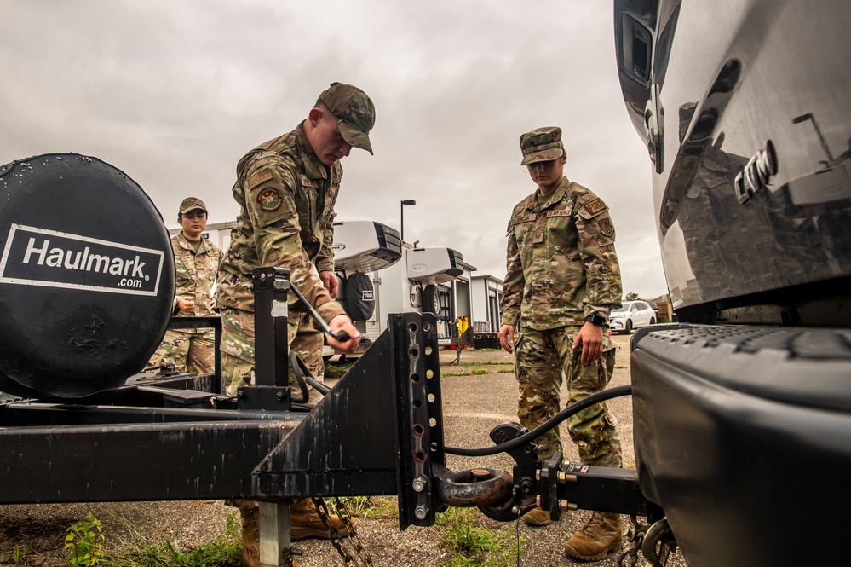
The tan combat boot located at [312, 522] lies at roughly two hundred thirty-one centimetres from the camera.
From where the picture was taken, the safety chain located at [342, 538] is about one hundred seventy-two centimetres away.
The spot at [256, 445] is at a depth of one hundred forty-three centimetres.
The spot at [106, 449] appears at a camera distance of one hundred forty-six centimetres.
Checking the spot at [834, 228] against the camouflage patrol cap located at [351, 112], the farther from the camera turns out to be the camouflage patrol cap located at [351, 112].
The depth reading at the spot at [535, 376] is two hundred seventy centimetres.
